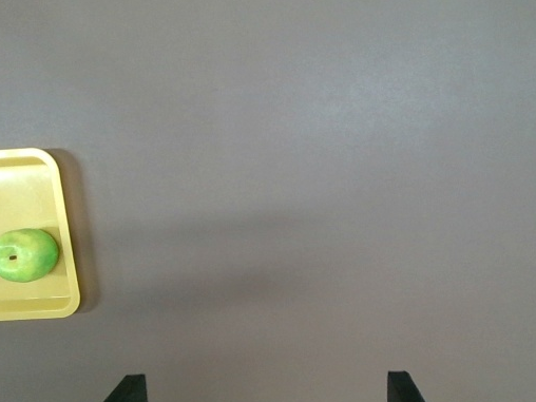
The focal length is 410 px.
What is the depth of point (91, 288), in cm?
66.1
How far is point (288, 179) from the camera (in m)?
0.615
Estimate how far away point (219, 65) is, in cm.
58.7
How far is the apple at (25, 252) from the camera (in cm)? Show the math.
Physical size ~ 7.8 cm
Edge pixels: (25, 229), (25, 282)
Size in the image = 282 - 229 = 53 px
Distance from the camera = focal length * physical size / size in the image = 410 * 7.8 / 53 = 60.3 cm
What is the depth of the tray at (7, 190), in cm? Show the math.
Physical size ~ 26.5 cm
Edge pixels: (8, 150), (18, 319)
Size in the image = sqrt((18 - 8)**2 + (319 - 150)**2) = 169 px
Distance from the camera = focal length * physical size / size in the image = 410 * 26.5 / 169 = 64.3 cm
